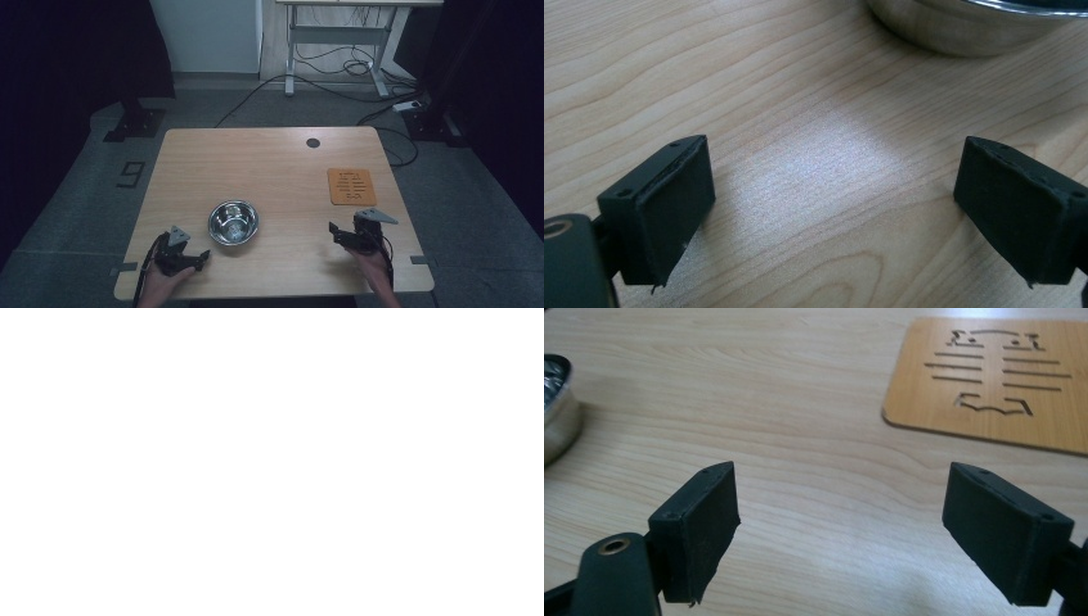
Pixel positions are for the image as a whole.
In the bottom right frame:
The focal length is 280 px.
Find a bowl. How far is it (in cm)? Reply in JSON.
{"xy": [557, 409], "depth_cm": 20.7}
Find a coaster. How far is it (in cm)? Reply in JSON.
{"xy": [993, 379], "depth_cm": 20.4}
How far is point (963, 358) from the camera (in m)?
0.222
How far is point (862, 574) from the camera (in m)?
0.143
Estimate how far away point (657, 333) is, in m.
0.344
